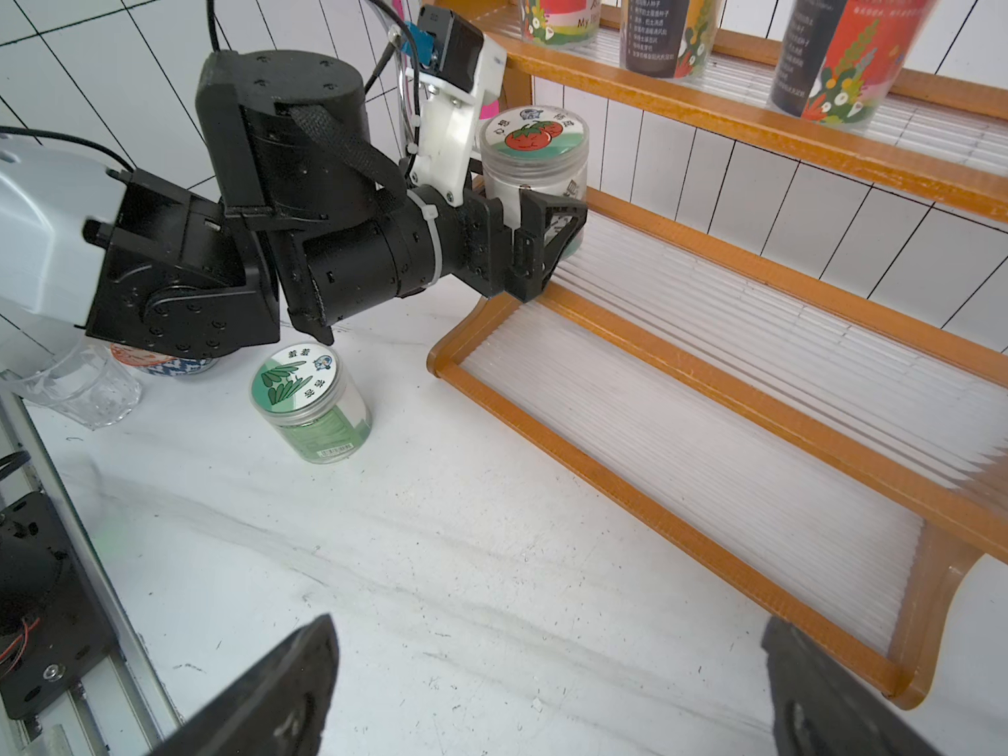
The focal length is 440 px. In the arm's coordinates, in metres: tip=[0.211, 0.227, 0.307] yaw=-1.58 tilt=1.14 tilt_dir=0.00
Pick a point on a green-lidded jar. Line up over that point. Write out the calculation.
Green-lidded jar: pixel (307, 405)
Spot straight below the gripper: (553, 740)
Error right in the picture ≈ -0.218 m
Error up in the picture ≈ 0.220 m
Picture right, in the arm's axes = (cos(yaw), sin(yaw)) = (cos(-1.58), sin(-1.58)) = (-0.009, -1.000)
Picture up, in the arm's axes = (-sin(yaw), cos(yaw)) = (1.000, -0.009)
Move = error right × picture right + error up × picture up = -0.218 × (-0.009, -1.000) + 0.220 × (1.000, -0.009) = (0.222, 0.216) m
Target = tip + move = (0.211, 0.227) + (0.222, 0.216) = (0.433, 0.443) m
Distance to move = √(0.222² + 0.216²) = 0.310 m
Already lined up (within 0.02 m)? 0.310 ≥ 0.02, so no
